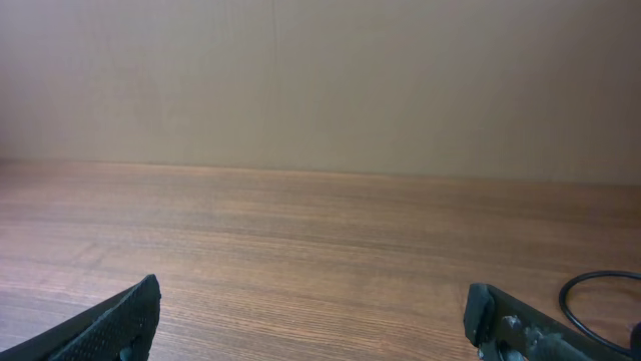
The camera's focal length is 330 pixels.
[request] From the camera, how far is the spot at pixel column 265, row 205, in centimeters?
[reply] Around 53.5 centimeters.
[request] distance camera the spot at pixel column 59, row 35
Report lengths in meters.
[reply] Roughly 0.646 meters.
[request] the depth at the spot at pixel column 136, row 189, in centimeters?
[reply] Its depth is about 61.4 centimeters.
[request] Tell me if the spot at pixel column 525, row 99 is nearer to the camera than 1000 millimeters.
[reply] Yep
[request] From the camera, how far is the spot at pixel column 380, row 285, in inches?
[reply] Depth: 14.2 inches.
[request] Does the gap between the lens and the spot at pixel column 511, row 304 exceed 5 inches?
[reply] Nope
